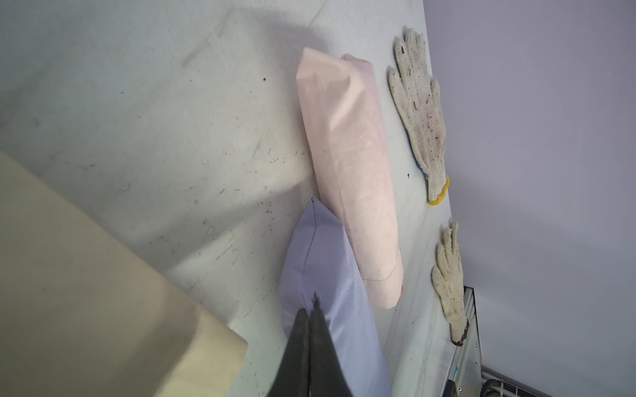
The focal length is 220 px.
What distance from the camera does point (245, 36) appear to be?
0.130m

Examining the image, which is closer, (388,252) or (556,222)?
(388,252)

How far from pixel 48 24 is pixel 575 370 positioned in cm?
87.0

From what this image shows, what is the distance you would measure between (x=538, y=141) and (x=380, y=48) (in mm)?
320

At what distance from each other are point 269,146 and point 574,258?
22.38 inches

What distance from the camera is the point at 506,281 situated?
487 millimetres

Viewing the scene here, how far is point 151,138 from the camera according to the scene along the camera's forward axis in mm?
100

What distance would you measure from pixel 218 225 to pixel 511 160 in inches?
19.15

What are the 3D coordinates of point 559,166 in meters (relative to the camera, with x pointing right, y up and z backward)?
(0.394, 0.043, -0.355)

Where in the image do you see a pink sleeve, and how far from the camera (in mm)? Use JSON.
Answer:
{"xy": [347, 172], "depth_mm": 138}

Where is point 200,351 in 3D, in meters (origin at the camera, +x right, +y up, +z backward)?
(-0.043, -0.056, -0.085)

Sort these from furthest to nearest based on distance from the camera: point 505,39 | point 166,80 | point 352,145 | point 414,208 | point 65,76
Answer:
point 505,39, point 414,208, point 352,145, point 166,80, point 65,76

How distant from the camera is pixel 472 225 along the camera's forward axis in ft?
1.567

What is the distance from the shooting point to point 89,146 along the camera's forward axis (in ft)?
0.283

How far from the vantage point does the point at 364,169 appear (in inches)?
5.45

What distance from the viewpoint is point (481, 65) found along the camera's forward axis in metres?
0.360

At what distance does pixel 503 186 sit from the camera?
1.358ft

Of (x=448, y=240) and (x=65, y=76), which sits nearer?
(x=65, y=76)
